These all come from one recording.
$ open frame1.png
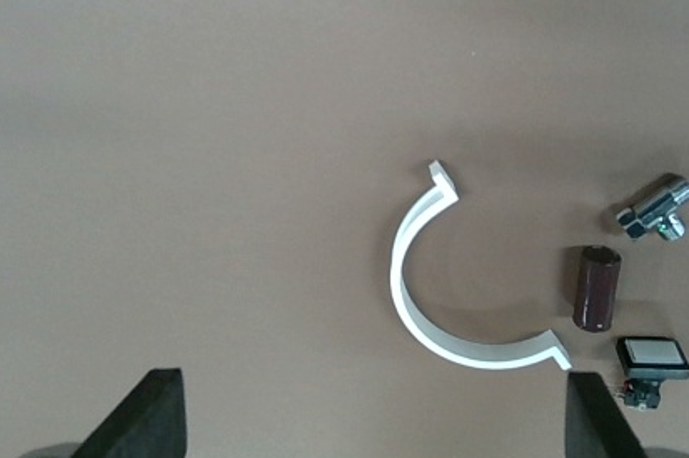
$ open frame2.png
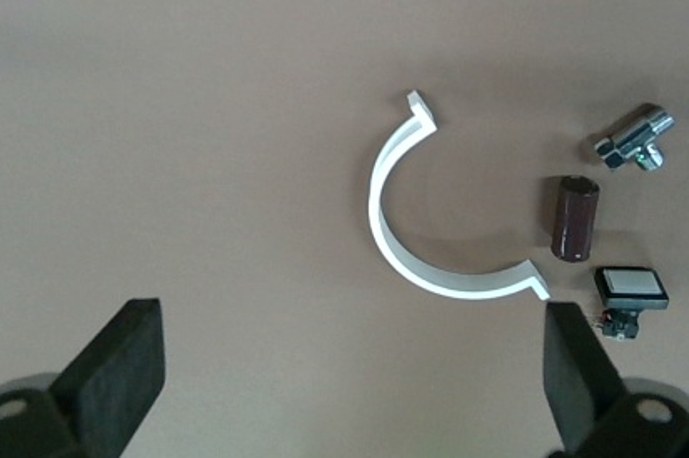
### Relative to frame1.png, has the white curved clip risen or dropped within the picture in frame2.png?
risen

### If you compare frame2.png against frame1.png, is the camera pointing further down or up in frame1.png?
up

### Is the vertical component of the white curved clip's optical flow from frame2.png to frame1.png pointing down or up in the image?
down

